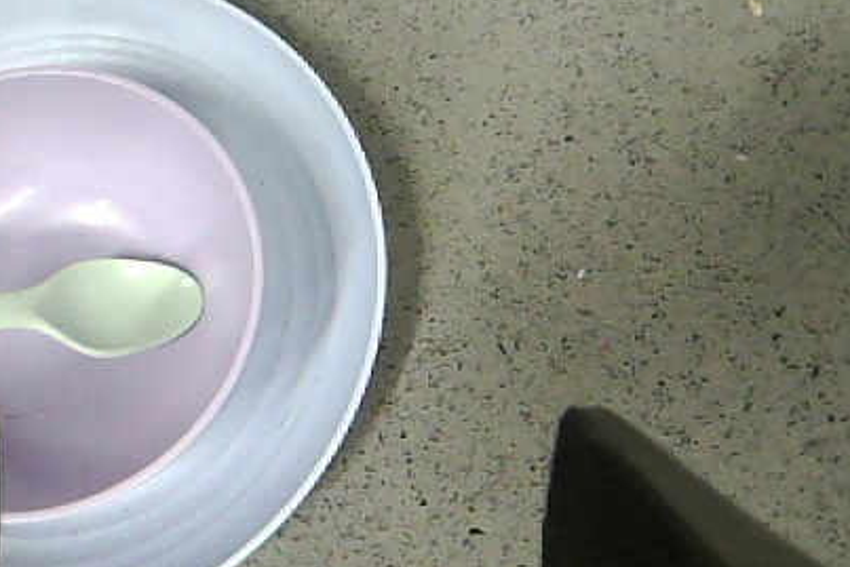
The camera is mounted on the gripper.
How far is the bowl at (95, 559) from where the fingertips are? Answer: 21.7 cm
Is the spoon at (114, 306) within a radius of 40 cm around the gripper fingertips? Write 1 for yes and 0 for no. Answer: 1
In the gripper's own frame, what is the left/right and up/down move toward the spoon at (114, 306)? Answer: 5.2 cm left, then 7.7 cm down
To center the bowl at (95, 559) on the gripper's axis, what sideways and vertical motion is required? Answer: 5.5 cm left, then 14.0 cm down
